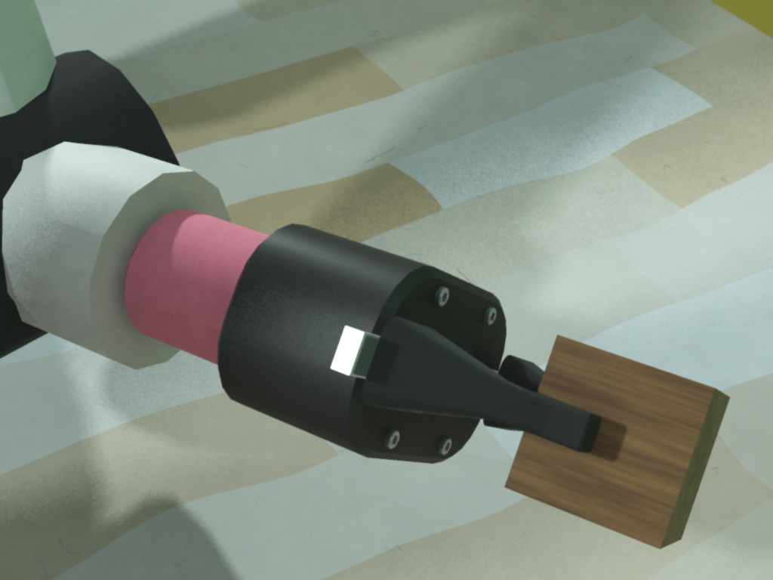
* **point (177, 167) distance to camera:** 36.6 cm
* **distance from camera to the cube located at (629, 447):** 27.6 cm
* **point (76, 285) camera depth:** 34.4 cm
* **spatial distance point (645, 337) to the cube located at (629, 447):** 22.6 cm
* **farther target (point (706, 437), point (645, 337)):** Point (645, 337)
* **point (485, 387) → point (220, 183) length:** 32.3 cm
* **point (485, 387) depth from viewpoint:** 27.5 cm
